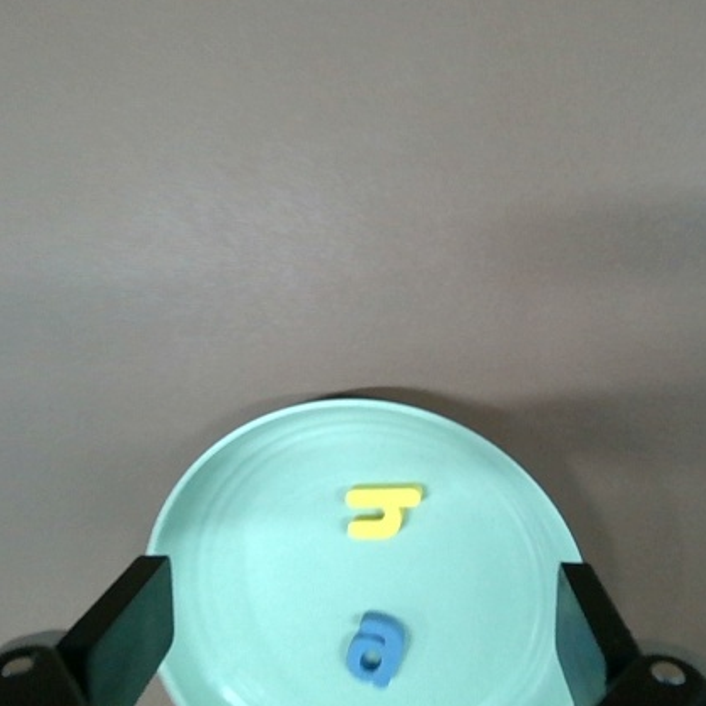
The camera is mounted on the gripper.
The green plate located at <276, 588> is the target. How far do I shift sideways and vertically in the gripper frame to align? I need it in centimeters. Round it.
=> Left 5 centimeters, then down 7 centimeters.
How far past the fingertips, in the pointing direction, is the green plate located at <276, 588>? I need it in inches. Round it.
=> 6 inches.
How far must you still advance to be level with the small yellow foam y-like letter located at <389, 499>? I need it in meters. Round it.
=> 0.13 meters.
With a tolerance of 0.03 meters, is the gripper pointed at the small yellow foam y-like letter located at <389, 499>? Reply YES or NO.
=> YES.
